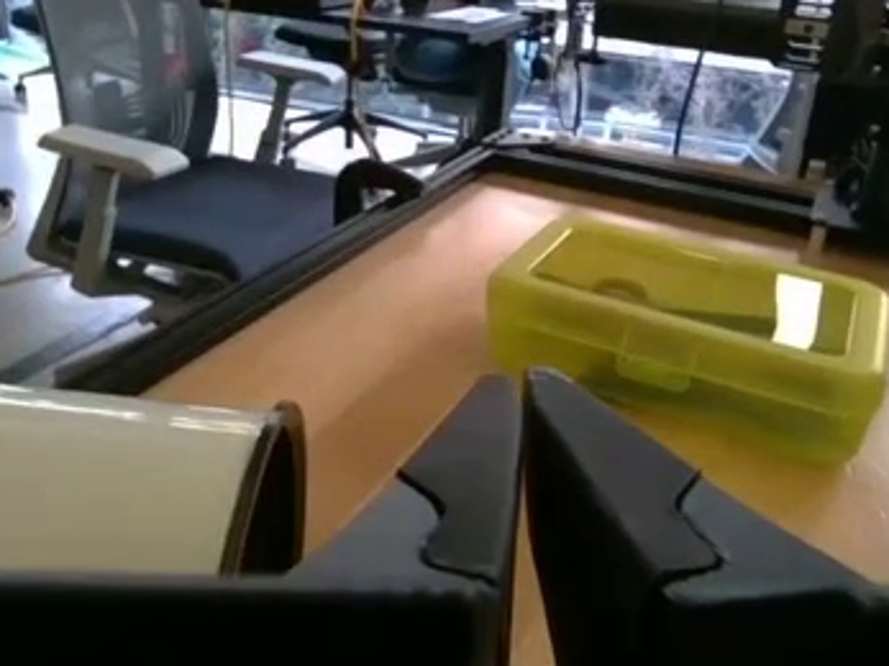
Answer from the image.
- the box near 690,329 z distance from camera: 43.0 centimetres.
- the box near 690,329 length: 20.5 centimetres.
